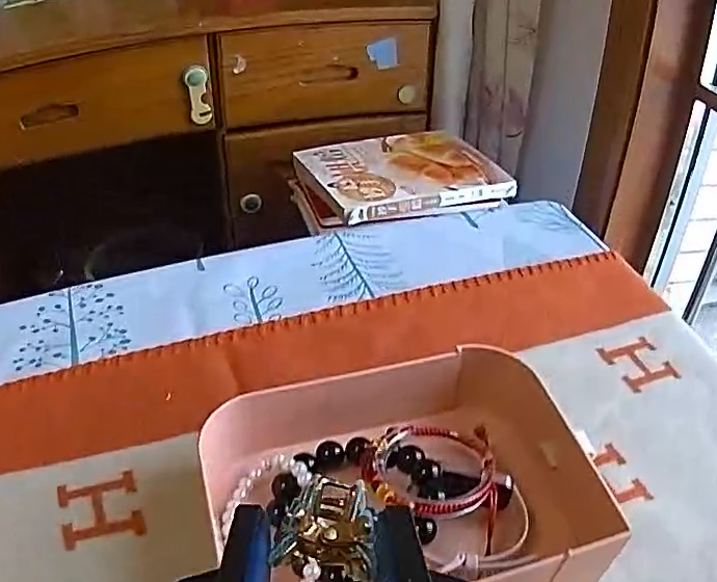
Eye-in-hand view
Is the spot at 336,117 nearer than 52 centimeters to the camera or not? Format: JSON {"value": false}
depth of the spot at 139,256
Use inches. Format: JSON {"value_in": 47.6}
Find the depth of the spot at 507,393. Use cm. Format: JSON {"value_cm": 34.2}
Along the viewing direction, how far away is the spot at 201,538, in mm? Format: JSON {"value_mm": 294}
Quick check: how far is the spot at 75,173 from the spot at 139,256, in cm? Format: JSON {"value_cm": 22.3}
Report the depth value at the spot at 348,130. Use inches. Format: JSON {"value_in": 39.3}
